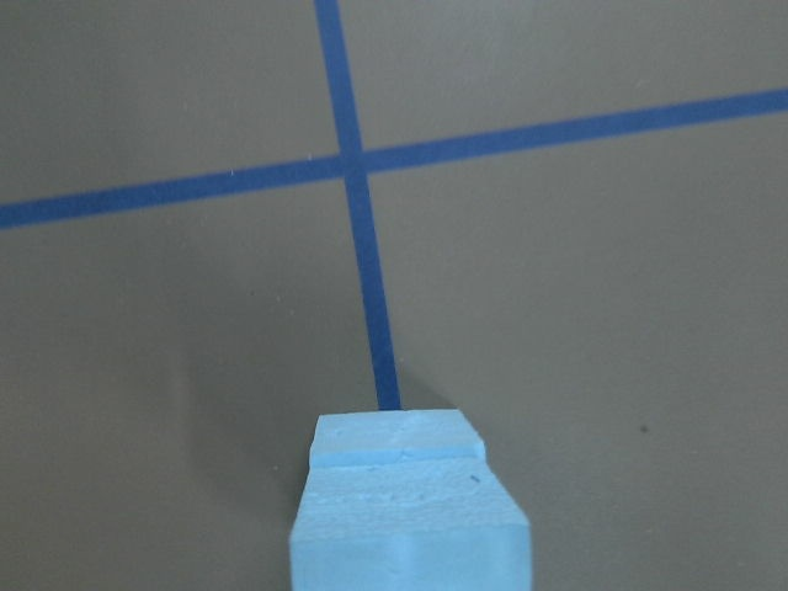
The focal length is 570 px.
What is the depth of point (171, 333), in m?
0.226
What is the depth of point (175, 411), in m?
0.227
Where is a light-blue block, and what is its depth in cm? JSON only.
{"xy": [406, 510], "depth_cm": 13.6}
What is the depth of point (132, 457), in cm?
22.7
